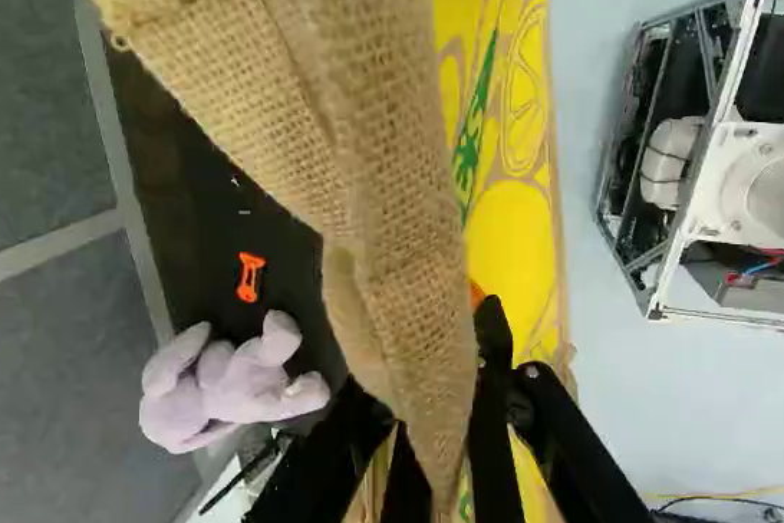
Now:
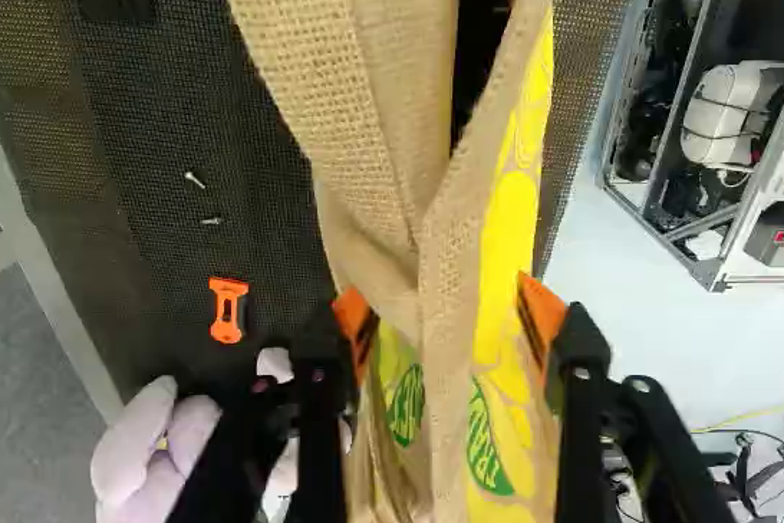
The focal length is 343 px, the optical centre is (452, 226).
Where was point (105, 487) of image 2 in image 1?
[148, 385]
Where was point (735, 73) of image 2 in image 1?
[673, 127]
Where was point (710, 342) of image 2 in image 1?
[726, 397]
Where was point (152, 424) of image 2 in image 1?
[188, 349]
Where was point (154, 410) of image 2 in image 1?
[191, 340]
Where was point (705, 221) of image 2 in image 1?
[649, 255]
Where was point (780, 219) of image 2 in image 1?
[733, 261]
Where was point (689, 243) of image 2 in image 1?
[643, 275]
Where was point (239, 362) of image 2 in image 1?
[253, 320]
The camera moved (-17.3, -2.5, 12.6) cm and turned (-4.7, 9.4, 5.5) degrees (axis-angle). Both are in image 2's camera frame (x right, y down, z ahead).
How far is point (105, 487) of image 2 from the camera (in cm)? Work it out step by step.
Same point in image 1: (148, 385)
Lens distortion: too large to triangulate
Depth ≈ 37.6 cm
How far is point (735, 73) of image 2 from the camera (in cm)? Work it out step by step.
Same point in image 1: (673, 127)
Lens distortion: small
With the camera's turn undone = (673, 127) rotated by (4.7, -9.4, -5.5) degrees = (594, 88)
Disparity in x = 594 - 735 = -141 px
Pixels from centre = 594 - 452 = 142 px
Depth = (focal length · move right - pixels from centre · move ahead) / disparity = (343 · (-17.3) - 142 · 12.6) / (-141) = (-5933.9 - 1789.2) / (-141) = -7723.1 / (-141) = 54.8 cm
